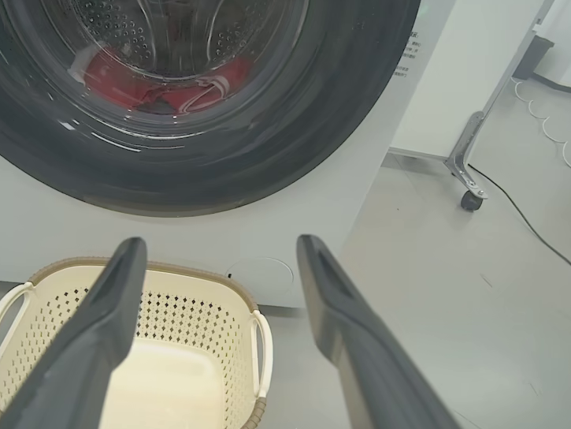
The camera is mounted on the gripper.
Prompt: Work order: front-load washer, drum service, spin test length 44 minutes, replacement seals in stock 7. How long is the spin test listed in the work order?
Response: 44 minutes

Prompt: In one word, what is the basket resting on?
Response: Floor

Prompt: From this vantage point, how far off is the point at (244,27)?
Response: Somewhere near 17 inches.

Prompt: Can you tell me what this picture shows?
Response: A gripper's two grey fingers reach toward a cream plastic basket on the floor in front of a white front-loading washing machine with red fabric inside.

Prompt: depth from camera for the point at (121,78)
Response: Somewhere near 17 inches.

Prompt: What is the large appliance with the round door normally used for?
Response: Washing clothes

